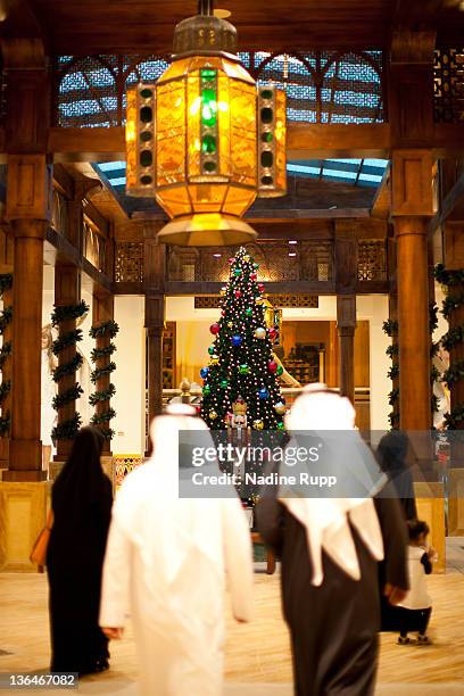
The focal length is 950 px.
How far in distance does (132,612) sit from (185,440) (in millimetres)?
686

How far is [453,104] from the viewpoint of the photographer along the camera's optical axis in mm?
9055

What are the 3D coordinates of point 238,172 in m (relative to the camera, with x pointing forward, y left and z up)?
(4.29, -0.03, 0.79)

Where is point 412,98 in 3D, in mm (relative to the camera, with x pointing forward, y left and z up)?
(8867, -1683, 2331)

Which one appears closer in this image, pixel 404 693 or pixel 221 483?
pixel 221 483

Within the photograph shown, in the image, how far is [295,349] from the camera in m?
23.2

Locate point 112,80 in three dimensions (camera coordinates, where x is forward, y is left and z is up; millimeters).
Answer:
(9273, 1172, 2615)

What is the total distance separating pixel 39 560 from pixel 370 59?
19.9 feet

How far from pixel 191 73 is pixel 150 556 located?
2.17 metres

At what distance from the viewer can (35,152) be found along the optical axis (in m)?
8.91

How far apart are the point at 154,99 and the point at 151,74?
5.17 metres

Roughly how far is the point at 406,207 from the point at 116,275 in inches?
373

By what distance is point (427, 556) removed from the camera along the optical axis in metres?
5.91

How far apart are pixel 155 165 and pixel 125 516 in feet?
5.67

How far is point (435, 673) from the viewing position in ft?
17.5

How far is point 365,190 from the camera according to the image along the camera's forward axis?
56.3 ft

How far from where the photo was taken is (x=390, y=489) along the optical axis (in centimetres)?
382

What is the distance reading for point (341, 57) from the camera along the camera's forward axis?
912cm

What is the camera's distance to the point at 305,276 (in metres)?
17.3

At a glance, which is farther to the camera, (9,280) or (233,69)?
(9,280)

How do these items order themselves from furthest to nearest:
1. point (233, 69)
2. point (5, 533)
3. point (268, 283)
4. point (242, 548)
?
point (268, 283)
point (5, 533)
point (233, 69)
point (242, 548)

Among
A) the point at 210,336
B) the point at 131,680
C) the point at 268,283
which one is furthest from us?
the point at 210,336

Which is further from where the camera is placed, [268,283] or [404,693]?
[268,283]
